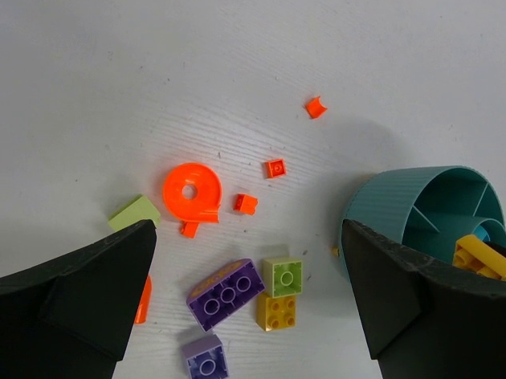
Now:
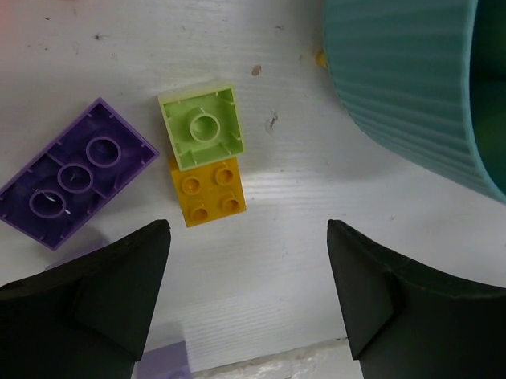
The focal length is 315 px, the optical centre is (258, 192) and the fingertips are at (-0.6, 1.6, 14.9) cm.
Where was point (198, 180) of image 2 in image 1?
[279, 304]
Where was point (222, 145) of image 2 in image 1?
[292, 288]
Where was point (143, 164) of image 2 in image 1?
[258, 292]
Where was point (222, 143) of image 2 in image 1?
[292, 286]
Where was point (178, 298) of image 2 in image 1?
out of view
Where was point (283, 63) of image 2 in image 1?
[317, 251]
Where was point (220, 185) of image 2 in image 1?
[287, 308]
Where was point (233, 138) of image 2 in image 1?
[297, 285]
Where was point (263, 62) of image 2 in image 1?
[308, 249]
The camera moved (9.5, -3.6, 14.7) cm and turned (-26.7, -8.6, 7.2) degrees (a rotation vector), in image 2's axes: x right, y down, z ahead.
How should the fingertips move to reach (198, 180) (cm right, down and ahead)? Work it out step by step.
In image 1: (279, 304)
Lens distortion: small
With the camera's turn undone = (279, 304) rotated by (26.7, 8.6, -7.2) degrees = (330, 147)
Shift in x = 330 - 198 = 132 px
Pixels from centre = 330 - 258 = 72 px
Depth = (focal length · move right - pixels from centre · move ahead) / shift = (315 · 9.5 - 72 · 14.7) / 132 = (2992.5 - 1058.4) / 132 = 1934.1 / 132 = 14.7 cm
Right of the camera = (x - centre x) · depth / focal length = (198 - 258) · 14.7 / 315 = -2.8 cm
Down from the camera = (y - centre y) · depth / focal length = (180 - 192) · 14.7 / 315 = -0.6 cm
Offset = (right, down, depth) - fingertips = (-2.8, -0.6, 14.7) - (-0.6, 1.6, 14.9) = (-2.2, -2.2, -0.2) cm
Between the fingers? maybe
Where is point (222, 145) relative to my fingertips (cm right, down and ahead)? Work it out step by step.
In image 1: (292, 288)
Lens distortion: small
With the camera's turn undone = (292, 288) rotated by (26.7, 8.6, -7.2) degrees = (343, 130)
Shift in x = 343 - 222 = 121 px
Pixels from centre = 343 - 258 = 85 px
Depth = (focal length · move right - pixels from centre · move ahead) / shift = (315 · 9.5 - 85 · 14.7) / 121 = (2992.5 - 1249.5) / 121 = 1743 / 121 = 14.4 cm
Right of the camera = (x - centre x) · depth / focal length = (222 - 258) · 14.4 / 315 = -1.6 cm
Down from the camera = (y - centre y) · depth / focal length = (145 - 192) · 14.4 / 315 = -2.1 cm
Offset = (right, down, depth) - fingertips = (-1.6, -2.1, 14.4) - (-0.6, 1.6, 14.9) = (-1.0, -3.7, -0.5) cm
Between the fingers? no
